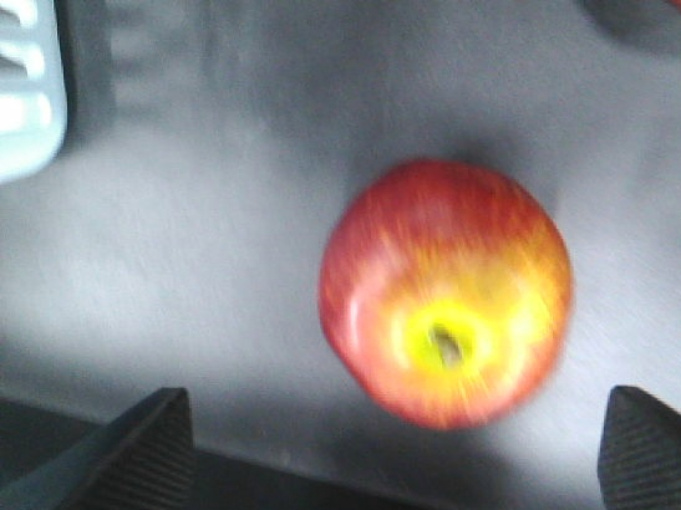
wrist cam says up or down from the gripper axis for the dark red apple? Seen from the hand camera, aiming at the dark red apple calls for a shift up.
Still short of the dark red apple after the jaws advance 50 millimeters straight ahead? No.
